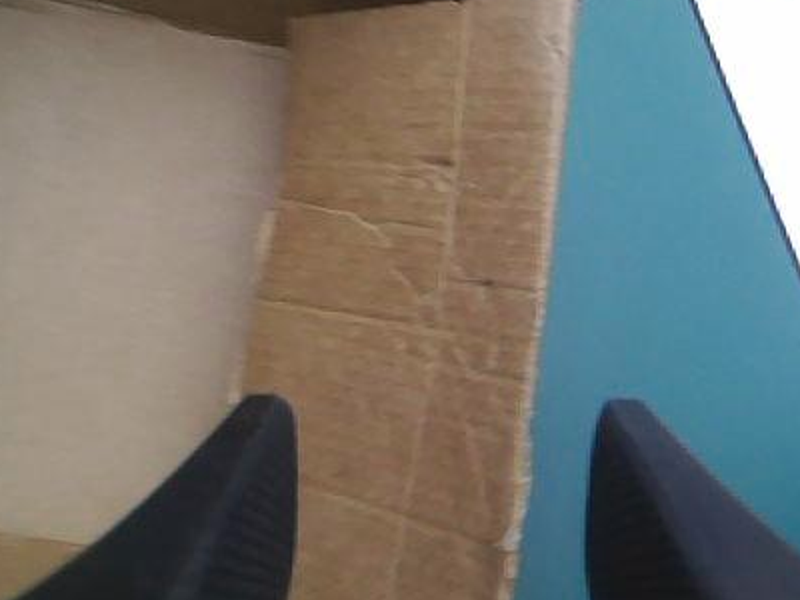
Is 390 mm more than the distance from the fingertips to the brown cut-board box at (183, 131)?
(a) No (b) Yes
(b) Yes
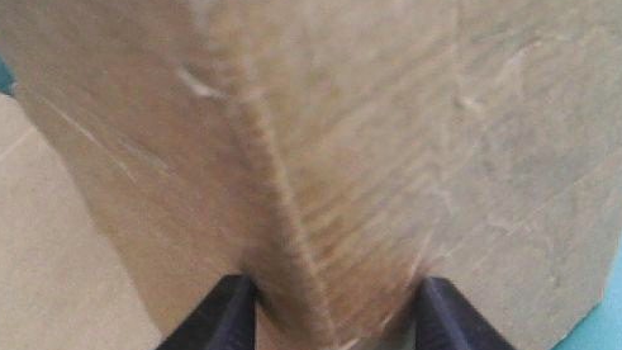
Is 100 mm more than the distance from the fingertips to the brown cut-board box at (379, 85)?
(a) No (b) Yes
(b) Yes
